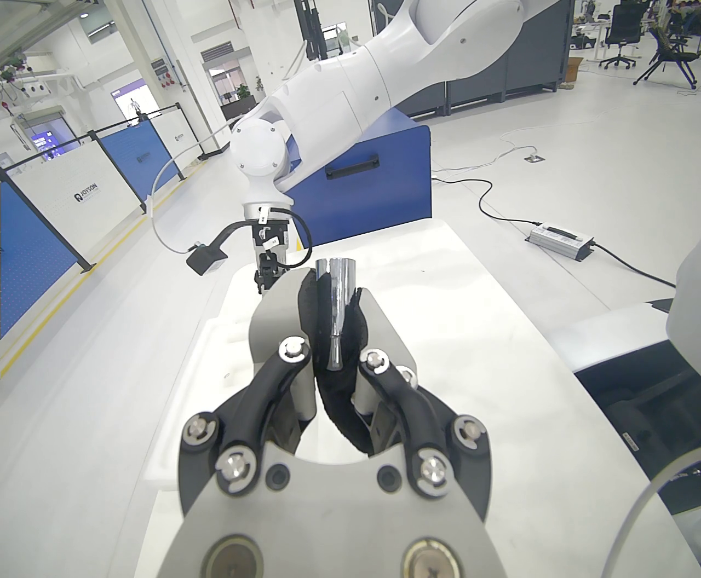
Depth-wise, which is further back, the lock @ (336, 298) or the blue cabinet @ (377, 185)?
the blue cabinet
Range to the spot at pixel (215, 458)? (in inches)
roughly 2.6 inches
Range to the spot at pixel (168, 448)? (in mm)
roughly 356 millimeters
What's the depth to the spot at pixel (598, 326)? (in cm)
roughly 64.7 centimeters
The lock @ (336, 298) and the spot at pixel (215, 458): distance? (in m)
roughly 0.076 meters
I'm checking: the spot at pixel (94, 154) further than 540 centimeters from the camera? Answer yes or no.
no
